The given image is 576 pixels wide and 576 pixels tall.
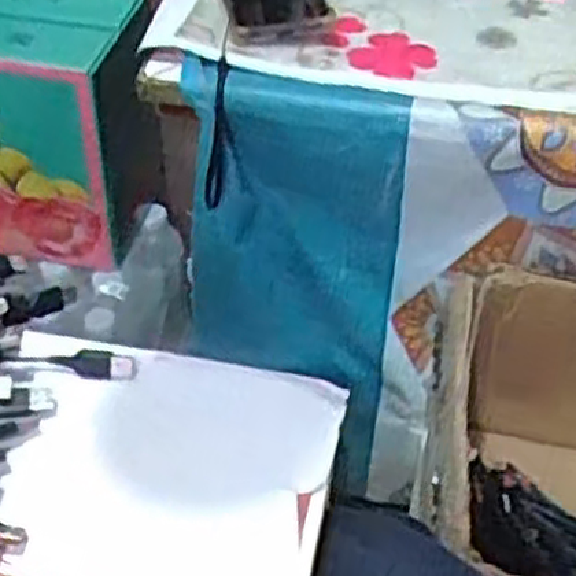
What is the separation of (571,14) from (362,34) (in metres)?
0.176

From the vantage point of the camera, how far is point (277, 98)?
2.408ft

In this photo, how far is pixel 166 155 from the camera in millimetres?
1083

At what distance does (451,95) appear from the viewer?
0.736m

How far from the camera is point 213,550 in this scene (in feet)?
1.558

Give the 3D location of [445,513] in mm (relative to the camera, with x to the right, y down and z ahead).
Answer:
(99, 143, 648)

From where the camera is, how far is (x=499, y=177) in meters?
0.745

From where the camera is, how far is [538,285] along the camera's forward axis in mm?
781

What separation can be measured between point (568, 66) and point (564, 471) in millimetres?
347

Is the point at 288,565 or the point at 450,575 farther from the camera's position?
the point at 450,575

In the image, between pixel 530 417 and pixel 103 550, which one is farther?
pixel 530 417

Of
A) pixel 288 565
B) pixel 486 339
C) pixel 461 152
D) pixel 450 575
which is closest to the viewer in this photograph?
pixel 288 565

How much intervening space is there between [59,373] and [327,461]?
156mm

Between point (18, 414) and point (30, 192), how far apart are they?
49.2 cm

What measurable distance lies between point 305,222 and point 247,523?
37.2 centimetres

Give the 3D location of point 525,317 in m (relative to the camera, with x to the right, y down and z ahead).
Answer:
(0.185, 0.023, 0.800)

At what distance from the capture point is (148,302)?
102.7 cm

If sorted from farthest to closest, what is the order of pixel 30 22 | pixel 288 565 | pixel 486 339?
pixel 30 22
pixel 486 339
pixel 288 565

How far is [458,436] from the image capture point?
651mm

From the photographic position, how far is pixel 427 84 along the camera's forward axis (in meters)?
0.740

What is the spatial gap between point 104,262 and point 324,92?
0.382m

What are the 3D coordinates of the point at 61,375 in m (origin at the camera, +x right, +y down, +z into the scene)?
(-0.124, 0.048, 0.551)

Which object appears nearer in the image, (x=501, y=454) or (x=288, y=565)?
(x=288, y=565)
